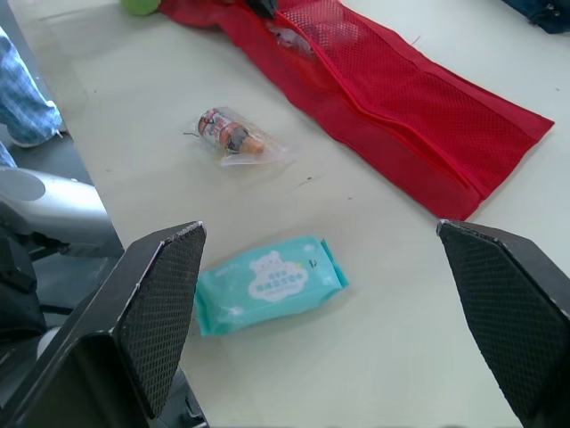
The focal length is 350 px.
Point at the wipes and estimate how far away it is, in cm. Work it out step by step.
Pixel: (264, 282)
Opposite edges: (257, 248), (277, 318)
Span in pixels = sqrt((277 - 257)^2 + (318 - 248)^2) = 73 px
Real span ≈ 4.8 cm
Distance = focal length * real span / span in pixels = 350 * 4.8 / 73 = 23.0 cm
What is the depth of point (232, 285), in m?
0.23
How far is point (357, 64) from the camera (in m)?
0.39
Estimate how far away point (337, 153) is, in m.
0.33
